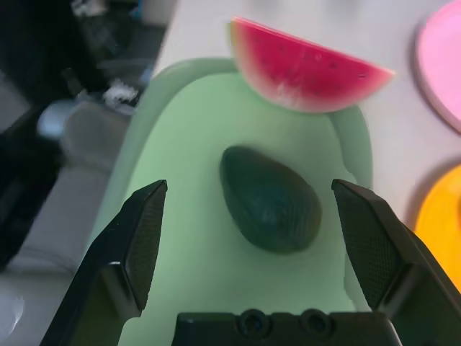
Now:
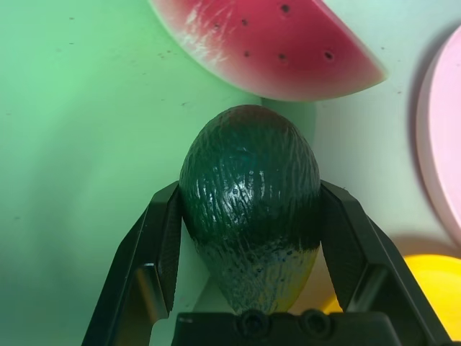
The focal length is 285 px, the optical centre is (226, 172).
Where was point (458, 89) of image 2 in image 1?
[440, 60]
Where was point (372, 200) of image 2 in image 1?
[419, 144]
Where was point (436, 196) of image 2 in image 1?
[460, 126]
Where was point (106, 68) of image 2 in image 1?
[242, 131]
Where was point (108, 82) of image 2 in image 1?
[246, 137]
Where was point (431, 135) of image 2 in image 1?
[436, 92]
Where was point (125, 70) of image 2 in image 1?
[251, 127]
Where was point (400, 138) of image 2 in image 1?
[418, 102]
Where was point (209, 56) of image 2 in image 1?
[293, 103]
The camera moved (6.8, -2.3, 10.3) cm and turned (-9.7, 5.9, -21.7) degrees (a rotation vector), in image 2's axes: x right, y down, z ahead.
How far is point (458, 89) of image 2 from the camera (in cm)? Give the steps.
Same point in image 1: (440, 60)
Lens distortion: small
Corrected for the turn = (440, 60) rotated by (9.7, -5.9, 21.7) degrees = (442, 96)
Disparity in x = 442 - 458 = -16 px
Pixels from centre = 442 - 226 = 216 px
Depth = (focal length * move right - pixels from centre * move ahead) / disparity = (285 * 6.8 - 216 * 10.3) / (-16) = (1938 - 2224.8) / (-16) = -286.8 / (-16) = 17.9 cm
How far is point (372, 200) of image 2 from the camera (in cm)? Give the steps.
Same point in image 1: (419, 144)
Lens distortion: small
Corrected for the turn = (419, 144) rotated by (9.7, -5.9, 21.7) degrees = (387, 164)
Disparity in y = 164 - 200 = -36 px
Pixels from centre = 164 - 172 = -8 px
Depth = (focal length * move down - pixels from centre * move ahead) / disparity = (285 * (-2.3) - (-8) * 10.3) / (-36) = (-655.5 - (-82.4)) / (-36) = -573.1 / (-36) = 15.9 cm
